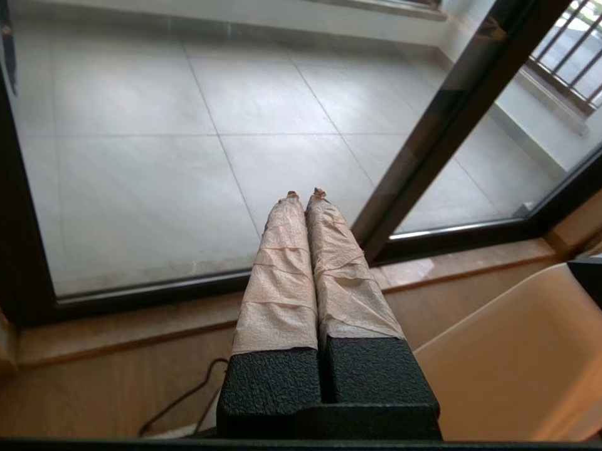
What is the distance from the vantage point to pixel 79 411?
1.00 meters

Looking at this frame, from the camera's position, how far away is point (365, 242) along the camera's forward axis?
48.72 inches

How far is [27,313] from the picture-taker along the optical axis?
101.0 centimetres

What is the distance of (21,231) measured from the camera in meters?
0.79

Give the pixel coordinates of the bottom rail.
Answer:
(148,292)

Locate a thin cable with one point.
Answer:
[180, 399]

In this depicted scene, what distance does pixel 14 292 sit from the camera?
924 millimetres

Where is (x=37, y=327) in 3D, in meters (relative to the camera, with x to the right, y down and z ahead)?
(-0.739, 0.286, 1.071)

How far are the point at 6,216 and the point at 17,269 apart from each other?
0.18m

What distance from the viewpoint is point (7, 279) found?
874mm

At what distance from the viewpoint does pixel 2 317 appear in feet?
3.18

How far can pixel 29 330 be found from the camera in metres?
1.06

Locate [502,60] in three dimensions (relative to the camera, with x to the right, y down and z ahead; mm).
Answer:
(386, -318, 812)
